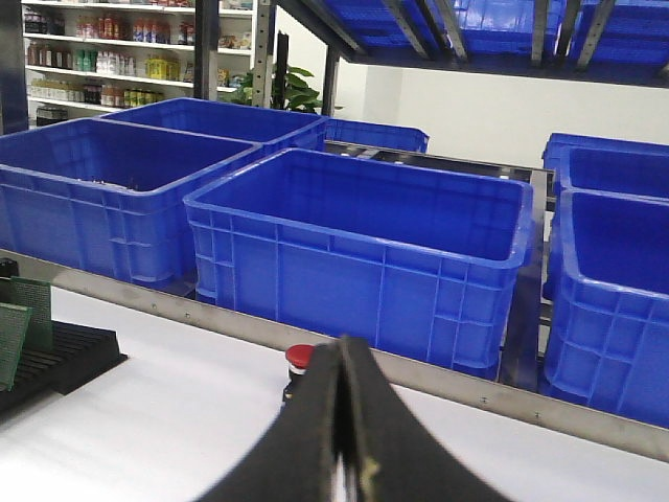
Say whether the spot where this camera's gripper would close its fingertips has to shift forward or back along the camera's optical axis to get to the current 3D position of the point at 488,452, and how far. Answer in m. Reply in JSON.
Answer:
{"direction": "forward", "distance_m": 0.407}

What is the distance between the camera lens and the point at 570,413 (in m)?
0.562

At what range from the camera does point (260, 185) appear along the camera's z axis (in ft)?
2.772

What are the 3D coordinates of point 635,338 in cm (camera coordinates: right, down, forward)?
(30.3, 9.9, 51.8)

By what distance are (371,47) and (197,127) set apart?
49.67 inches

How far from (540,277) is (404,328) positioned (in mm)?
335

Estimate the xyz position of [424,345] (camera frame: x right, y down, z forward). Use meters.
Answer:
(0.111, 0.127, 0.614)

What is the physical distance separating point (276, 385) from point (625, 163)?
0.834 meters

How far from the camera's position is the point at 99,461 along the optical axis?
1.516 feet

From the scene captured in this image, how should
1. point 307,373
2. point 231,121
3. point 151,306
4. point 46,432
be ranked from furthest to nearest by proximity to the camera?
point 231,121 > point 151,306 > point 46,432 > point 307,373

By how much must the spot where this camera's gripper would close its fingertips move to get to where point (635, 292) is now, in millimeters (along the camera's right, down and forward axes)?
(287, 19, 380)

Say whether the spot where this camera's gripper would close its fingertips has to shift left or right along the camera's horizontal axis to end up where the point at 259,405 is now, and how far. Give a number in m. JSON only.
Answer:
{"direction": "left", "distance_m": 0.081}

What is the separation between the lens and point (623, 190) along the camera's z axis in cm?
103.2

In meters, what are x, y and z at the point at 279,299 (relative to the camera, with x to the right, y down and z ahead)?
(-0.067, 0.079, 0.671)

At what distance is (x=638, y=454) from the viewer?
0.545 metres

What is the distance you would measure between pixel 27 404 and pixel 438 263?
45.1cm

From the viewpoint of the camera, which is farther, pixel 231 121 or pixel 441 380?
pixel 231 121

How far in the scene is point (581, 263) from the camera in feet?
2.672

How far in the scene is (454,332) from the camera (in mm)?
592

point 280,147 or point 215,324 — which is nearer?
point 215,324

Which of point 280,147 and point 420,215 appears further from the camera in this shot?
point 280,147

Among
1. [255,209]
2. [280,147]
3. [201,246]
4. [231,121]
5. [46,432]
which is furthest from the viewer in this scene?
[231,121]

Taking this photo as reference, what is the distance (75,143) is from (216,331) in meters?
0.595

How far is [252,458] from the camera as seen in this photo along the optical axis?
72 millimetres

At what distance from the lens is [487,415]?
583 mm

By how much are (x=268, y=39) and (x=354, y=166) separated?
1086 millimetres

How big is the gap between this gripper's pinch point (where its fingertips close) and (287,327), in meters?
0.563
